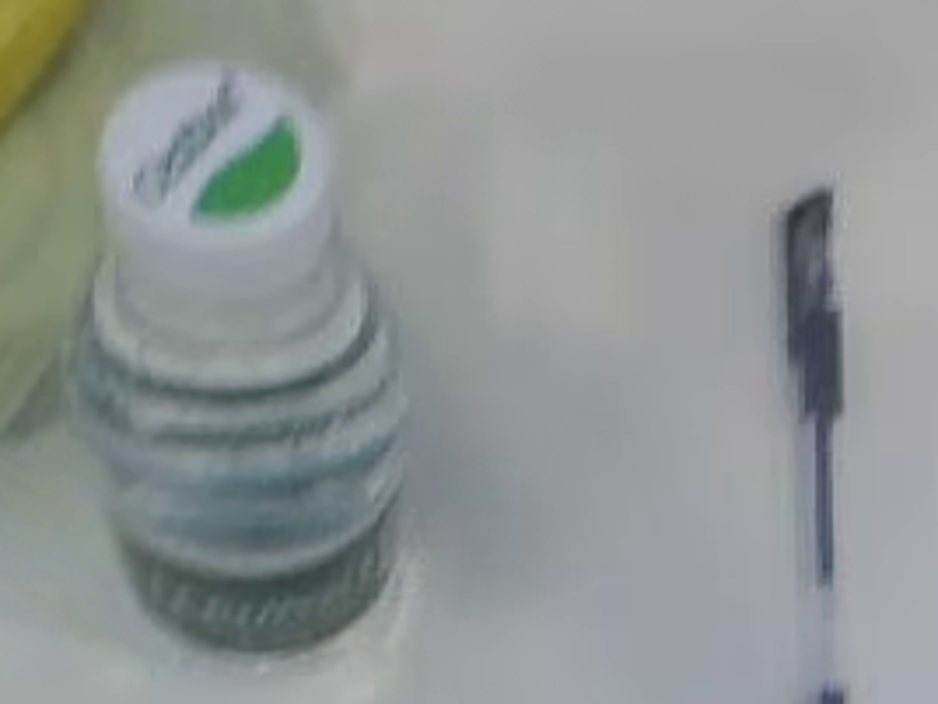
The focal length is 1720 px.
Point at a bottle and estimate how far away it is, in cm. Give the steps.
Position in the image: (232, 376)
Edges: (73, 411), (380, 312)
Size in the image = sqrt((380 - 73)**2 + (411 - 312)**2) = 323 px
Actual size ~ 5.3 cm
Distance from the camera = focal length * actual size / size in the image = 1720 * 5.3 / 323 = 28.2 cm
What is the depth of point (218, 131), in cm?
25.4
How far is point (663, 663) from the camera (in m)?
0.403
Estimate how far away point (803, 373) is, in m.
0.436
